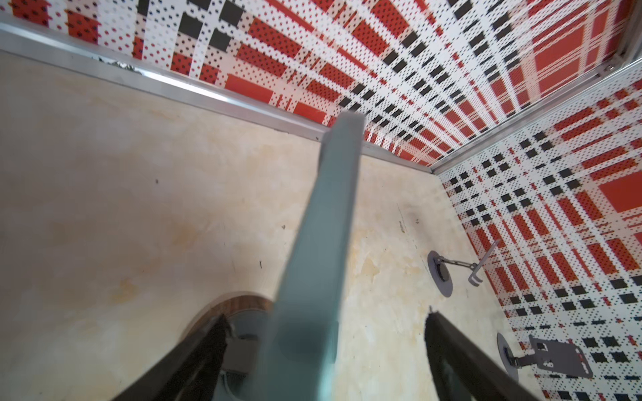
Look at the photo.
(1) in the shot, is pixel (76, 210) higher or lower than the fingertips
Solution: Higher
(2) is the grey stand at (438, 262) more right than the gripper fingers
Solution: Yes
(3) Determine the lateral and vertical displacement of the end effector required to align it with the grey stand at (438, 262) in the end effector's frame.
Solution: 9.1 inches to the right; 8.9 inches down
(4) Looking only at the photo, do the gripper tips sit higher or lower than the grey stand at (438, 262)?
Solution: Lower
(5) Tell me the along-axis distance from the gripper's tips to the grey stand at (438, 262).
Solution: Approximately 11.4 inches
